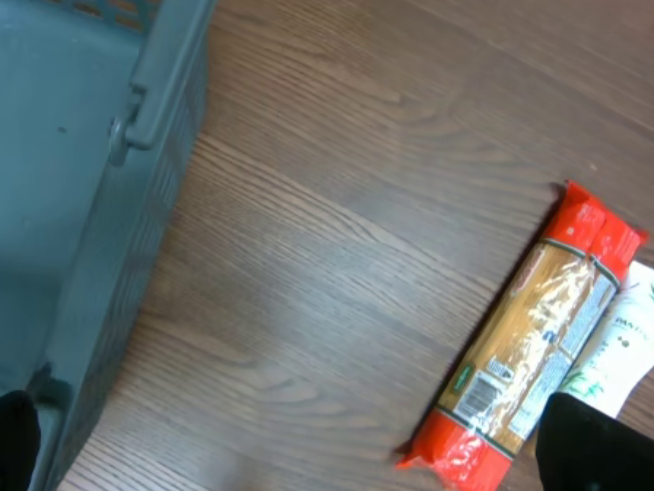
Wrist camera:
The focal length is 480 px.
If you measured straight from the spot at (532, 208) to the spot at (172, 56) with a ruler, what would you get (mm)? -> It's about 403 mm.
Distance of the spot at (10, 266) from the lens (mm)? -> About 383 mm.
Tell me by how much the spot at (342, 405) is farther from the camera than the spot at (57, 322). Answer in mm. -> The spot at (342, 405) is 283 mm farther back.
The spot at (326, 437) is how far from the spot at (57, 322) (mm)? -> Best guess: 328 mm.
How far into the scene is the spot at (326, 437), counting from the camera (mm)? -> It's about 430 mm away.
Taking the spot at (172, 56) as the reference, how far behind it is the spot at (105, 100) in depth (mm)? -> Looks like 245 mm.
How far is the spot at (532, 208) from where the picture was taken (mm)? -> The spot at (532, 208) sits about 474 mm away.
Estimate the real-world distance between the spot at (105, 100) and the spot at (10, 266). Answer in mm. -> Roughly 167 mm.
